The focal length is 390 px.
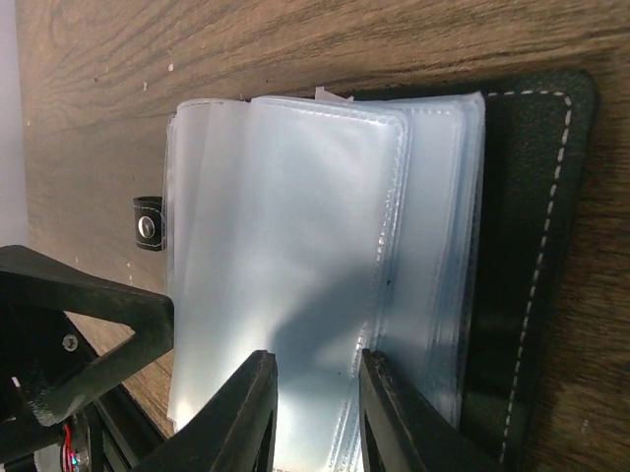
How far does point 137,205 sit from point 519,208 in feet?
0.506

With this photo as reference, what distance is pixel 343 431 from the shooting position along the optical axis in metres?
0.095

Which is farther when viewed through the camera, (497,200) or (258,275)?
(258,275)

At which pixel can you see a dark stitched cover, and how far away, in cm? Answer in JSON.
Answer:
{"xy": [537, 236], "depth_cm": 6.9}

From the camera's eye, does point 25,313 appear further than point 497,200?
Yes

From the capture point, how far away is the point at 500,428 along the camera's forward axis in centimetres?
7.6

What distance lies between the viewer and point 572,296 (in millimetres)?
69

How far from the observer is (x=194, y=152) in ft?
0.390

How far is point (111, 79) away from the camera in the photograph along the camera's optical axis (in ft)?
0.797

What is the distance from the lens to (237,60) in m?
0.141

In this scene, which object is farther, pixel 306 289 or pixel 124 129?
pixel 124 129

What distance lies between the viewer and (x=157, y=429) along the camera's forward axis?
22.6cm

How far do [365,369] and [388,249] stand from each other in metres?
0.026

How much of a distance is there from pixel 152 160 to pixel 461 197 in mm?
178

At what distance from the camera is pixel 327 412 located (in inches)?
3.80

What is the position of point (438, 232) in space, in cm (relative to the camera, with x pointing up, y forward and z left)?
(0.1, 7.4, -2.4)

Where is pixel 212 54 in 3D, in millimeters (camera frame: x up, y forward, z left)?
(73, 153, 41)

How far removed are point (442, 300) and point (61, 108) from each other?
39.7 cm
